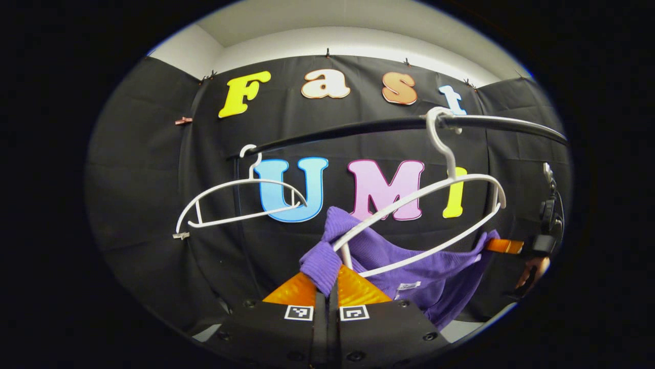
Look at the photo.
the spot at (x=283, y=245) camera depth (inches)	28.2
the spot at (x=247, y=143) camera range (inches)	26.9
measured depth of the spot at (x=206, y=260) (inches)	27.2
the spot at (x=217, y=81) depth value (inches)	25.0
distance between the spot at (x=299, y=227) and the spot at (x=283, y=245) (inches)	5.4
